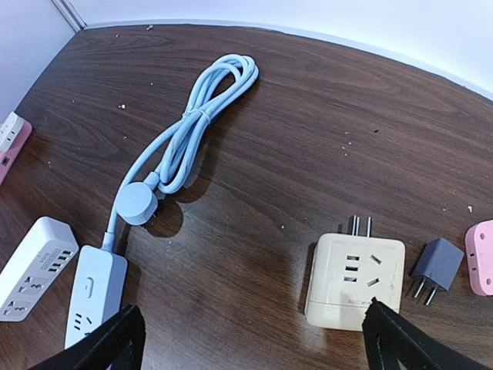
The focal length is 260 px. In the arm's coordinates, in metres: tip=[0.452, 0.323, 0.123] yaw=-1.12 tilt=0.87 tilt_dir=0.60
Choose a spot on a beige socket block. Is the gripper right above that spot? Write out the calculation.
Beige socket block: pixel (355, 269)
Spot straight below the gripper: (278, 310)
Error right in the image ≈ 0.051 m
Error up in the image ≈ 0.023 m
Image right, in the arm's axes = (cos(yaw), sin(yaw)) = (cos(-1.12), sin(-1.12)) = (0.436, -0.900)
Image up, in the arm's axes = (-sin(yaw), cos(yaw)) = (0.900, 0.436)
Move = error right × image right + error up × image up = 0.051 × (0.436, -0.900) + 0.023 × (0.900, 0.436) = (0.043, -0.036) m
Goal = tip + move = (0.452, 0.323) + (0.043, -0.036) = (0.495, 0.287) m
Length of the move = √(0.043² + (-0.036)²) = 0.056 m
Lined up (within 0.02 m)? 0.056 ≥ 0.02, so no
